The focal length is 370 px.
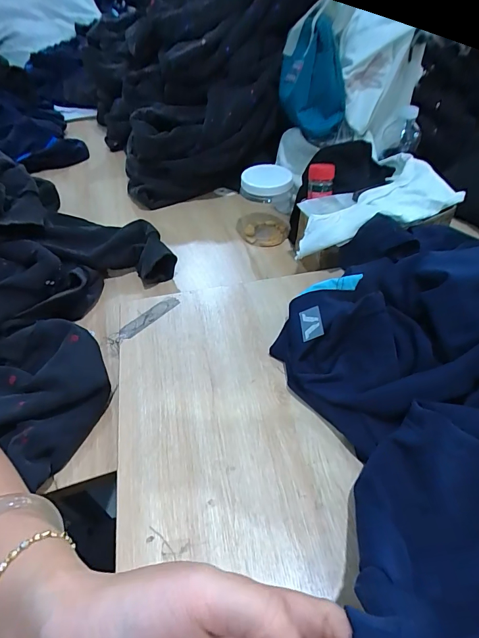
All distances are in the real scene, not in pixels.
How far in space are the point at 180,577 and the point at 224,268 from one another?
545mm

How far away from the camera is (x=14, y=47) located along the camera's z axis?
4.193ft

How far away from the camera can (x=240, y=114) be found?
0.743m

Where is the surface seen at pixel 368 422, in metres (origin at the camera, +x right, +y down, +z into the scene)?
(0.136, 0.109, 0.388)

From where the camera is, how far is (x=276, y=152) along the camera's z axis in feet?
2.572

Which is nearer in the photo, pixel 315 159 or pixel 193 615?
pixel 193 615

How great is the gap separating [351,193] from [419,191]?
0.348 ft

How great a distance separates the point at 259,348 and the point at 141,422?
0.171m

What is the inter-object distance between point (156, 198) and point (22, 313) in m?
0.426

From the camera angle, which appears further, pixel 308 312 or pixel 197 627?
pixel 308 312

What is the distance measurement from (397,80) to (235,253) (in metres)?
0.419

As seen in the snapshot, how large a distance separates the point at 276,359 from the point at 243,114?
1.775ft

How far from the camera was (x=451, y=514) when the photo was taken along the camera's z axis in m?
0.316

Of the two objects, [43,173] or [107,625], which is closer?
[107,625]

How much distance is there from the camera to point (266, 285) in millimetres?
567

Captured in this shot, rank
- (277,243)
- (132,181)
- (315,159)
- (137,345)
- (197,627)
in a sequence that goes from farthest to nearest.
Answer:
(132,181) → (277,243) → (315,159) → (137,345) → (197,627)

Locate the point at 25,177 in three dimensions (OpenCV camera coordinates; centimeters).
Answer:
(-36.8, -24.4, 63.5)

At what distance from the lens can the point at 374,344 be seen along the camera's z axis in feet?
1.401

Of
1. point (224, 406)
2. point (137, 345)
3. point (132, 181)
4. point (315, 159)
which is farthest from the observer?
point (132, 181)

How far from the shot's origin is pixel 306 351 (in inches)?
17.10

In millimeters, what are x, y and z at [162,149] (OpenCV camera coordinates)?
(-157, -346, 752)

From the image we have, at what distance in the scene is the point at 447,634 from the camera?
26.4cm

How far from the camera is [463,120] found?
0.759m
